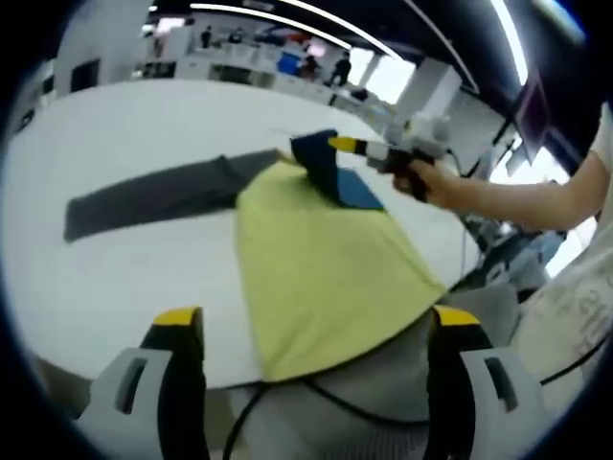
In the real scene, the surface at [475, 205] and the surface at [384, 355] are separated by 0.26 m, point to point.
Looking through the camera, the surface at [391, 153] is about 0.28 m away.
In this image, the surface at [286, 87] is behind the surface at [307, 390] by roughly 1.84 m.
